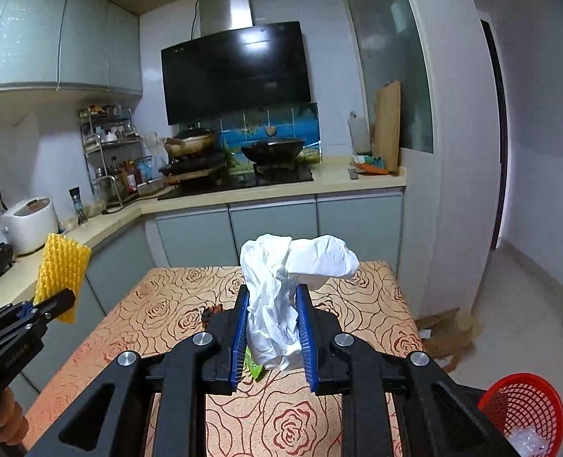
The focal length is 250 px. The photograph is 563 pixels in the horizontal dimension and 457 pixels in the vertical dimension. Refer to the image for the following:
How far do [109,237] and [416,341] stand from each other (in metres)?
1.009

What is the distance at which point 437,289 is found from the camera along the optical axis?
0.814 meters

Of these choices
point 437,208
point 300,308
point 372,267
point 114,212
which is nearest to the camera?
point 300,308

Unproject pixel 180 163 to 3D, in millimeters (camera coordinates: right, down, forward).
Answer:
(-493, -323, 1122)

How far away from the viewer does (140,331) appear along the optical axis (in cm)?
41.3

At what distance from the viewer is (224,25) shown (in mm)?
1067

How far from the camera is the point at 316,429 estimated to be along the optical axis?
22.6 cm

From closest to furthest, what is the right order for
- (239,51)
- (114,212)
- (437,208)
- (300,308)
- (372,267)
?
(300,308), (372,267), (437,208), (114,212), (239,51)

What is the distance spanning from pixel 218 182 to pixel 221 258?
34.8cm

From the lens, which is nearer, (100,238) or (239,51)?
(100,238)

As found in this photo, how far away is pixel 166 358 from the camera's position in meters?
0.063

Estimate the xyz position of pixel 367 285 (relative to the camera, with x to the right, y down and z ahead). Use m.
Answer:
(0.180, 0.119, 0.492)

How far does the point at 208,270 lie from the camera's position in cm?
62.5

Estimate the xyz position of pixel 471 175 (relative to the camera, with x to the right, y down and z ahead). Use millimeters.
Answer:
(639, -181, 642)

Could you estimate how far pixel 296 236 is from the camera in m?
1.039

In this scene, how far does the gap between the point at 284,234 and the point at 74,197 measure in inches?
39.89

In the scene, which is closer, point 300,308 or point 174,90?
point 300,308

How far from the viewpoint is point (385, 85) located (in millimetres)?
954

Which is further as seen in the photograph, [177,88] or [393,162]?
[177,88]

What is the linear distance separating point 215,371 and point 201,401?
0.038ft

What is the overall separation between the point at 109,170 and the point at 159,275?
0.867 metres

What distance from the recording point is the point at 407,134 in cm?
85.3

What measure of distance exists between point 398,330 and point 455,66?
0.788 m
